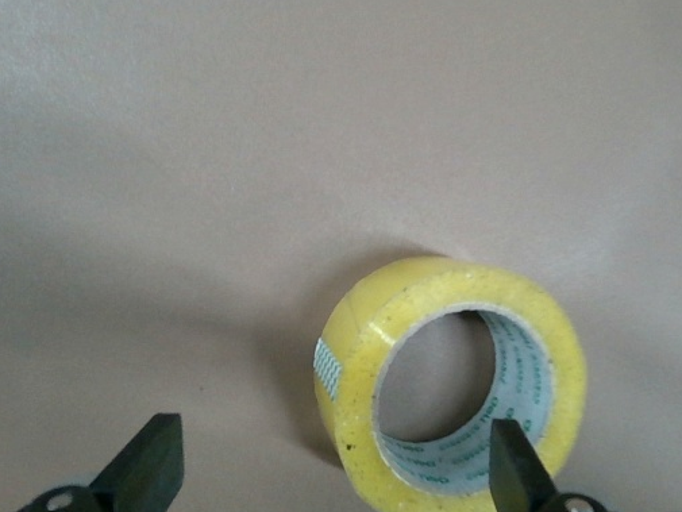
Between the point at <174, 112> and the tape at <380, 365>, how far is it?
Approx. 5.3in.

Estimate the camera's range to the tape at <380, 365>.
Approx. 7.7in.

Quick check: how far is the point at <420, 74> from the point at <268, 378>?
Approx. 6.2in.

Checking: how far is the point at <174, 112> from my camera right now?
Approx. 8.7in.

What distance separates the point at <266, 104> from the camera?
Approx. 9.0in.

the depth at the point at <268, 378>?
Approx. 9.3in.

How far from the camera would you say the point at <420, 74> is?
Approx. 9.5in.

